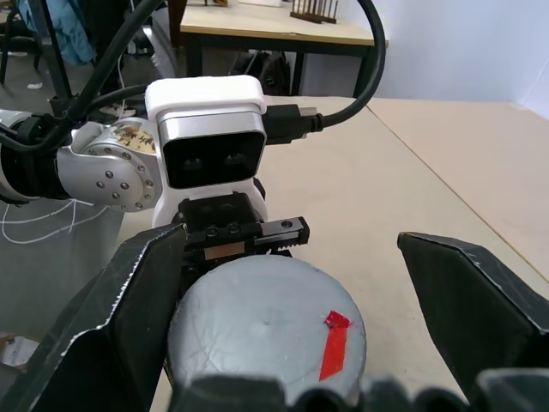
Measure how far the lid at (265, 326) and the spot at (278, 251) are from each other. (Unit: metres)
0.096 metres

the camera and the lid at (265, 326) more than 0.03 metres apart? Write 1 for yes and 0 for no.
1

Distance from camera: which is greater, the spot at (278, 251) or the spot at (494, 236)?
The spot at (494, 236)

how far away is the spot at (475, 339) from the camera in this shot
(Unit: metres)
0.069 metres

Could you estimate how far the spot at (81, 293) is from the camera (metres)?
0.062 metres

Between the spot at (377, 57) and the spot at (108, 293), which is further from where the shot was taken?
The spot at (377, 57)

